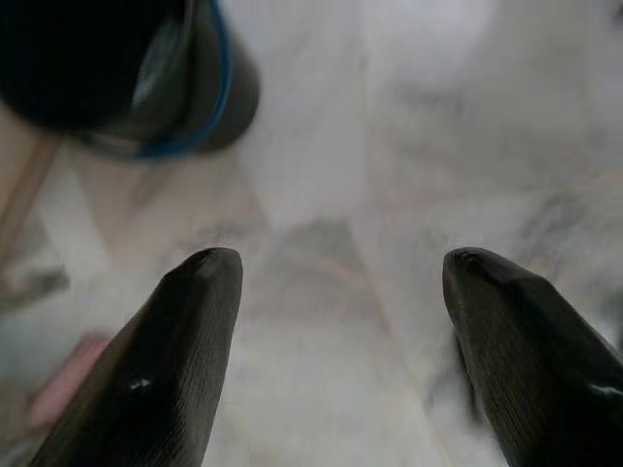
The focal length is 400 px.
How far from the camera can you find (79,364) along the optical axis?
75.7 cm

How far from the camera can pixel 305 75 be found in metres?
0.667

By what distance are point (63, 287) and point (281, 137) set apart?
565 millimetres

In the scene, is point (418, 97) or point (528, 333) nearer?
point (528, 333)

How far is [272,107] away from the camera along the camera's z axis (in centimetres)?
68.0

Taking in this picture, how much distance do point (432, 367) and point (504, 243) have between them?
0.726 ft

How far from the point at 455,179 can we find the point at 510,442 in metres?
0.585

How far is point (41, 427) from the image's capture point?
72.7cm

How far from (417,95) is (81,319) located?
782 mm

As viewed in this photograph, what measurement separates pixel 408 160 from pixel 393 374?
1.125ft

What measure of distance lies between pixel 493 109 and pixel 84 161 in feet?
2.570

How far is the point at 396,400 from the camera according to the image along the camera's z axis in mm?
628

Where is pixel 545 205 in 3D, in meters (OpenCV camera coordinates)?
(0.347, -0.037, 0.586)

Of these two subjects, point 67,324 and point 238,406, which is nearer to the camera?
point 238,406

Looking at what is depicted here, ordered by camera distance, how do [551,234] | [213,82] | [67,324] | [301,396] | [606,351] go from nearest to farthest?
1. [606,351]
2. [213,82]
3. [551,234]
4. [301,396]
5. [67,324]

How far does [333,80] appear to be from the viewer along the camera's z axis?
2.153 ft

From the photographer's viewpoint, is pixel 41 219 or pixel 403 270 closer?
pixel 403 270

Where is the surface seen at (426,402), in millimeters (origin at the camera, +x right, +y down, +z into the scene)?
(179, 271, 619)

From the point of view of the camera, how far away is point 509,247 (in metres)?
0.593

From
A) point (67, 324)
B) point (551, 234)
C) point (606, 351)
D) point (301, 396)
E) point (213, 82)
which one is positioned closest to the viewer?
point (606, 351)

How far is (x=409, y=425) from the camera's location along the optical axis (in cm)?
62.5

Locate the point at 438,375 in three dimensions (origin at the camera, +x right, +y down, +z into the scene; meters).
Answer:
(0.195, 0.226, 0.614)

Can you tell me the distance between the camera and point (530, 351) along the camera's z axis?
62 mm
